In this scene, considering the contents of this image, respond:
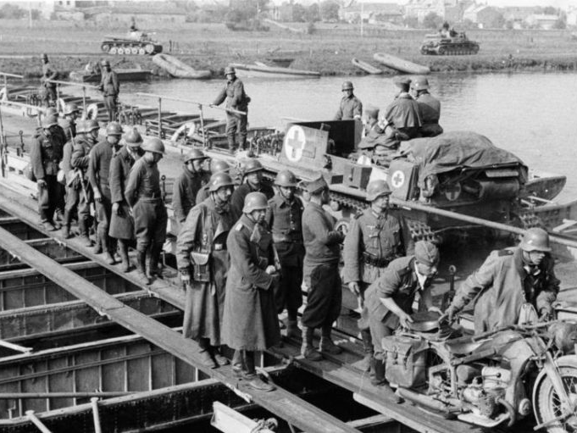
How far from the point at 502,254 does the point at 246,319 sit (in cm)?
226

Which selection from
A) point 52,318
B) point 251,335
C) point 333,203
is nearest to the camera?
point 251,335

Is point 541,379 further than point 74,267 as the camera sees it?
No

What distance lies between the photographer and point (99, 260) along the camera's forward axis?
11855mm

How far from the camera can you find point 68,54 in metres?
61.6

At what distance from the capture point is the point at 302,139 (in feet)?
45.0

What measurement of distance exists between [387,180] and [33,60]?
154 feet

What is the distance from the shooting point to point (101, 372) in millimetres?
9803

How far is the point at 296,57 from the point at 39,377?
57.6 meters

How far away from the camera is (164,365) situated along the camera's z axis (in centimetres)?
1003

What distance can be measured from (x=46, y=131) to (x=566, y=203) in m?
8.32

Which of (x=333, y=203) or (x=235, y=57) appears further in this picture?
(x=235, y=57)

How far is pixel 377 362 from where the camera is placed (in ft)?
25.5

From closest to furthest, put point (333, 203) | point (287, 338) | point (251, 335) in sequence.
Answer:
1. point (251, 335)
2. point (287, 338)
3. point (333, 203)

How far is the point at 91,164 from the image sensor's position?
1144 centimetres

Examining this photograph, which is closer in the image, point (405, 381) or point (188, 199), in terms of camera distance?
point (405, 381)

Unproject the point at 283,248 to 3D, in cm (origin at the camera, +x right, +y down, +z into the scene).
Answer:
(-5, 32, 879)

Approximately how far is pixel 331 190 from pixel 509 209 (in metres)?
2.56

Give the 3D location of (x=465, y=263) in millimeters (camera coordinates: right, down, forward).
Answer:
(2670, 703, 13388)

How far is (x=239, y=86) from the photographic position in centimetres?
1695

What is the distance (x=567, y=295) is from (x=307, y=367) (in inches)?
151

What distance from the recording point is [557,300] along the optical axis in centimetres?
962

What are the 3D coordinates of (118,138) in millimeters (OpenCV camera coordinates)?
(-2182, -999, 11357)
